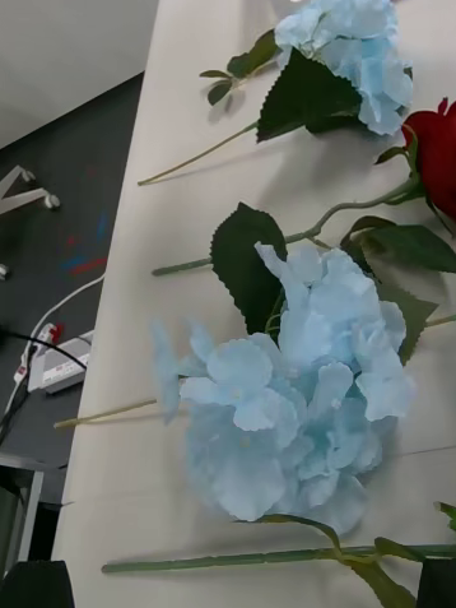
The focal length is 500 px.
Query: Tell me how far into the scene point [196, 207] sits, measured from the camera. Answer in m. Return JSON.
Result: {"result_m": 0.502}
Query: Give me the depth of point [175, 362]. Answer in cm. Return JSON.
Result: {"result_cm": 27.6}
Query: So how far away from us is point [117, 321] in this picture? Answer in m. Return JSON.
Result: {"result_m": 0.467}
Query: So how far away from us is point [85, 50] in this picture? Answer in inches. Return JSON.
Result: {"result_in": 96.6}
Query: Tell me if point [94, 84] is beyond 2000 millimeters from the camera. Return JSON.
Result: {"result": true}
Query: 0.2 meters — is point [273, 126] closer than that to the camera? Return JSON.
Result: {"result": false}
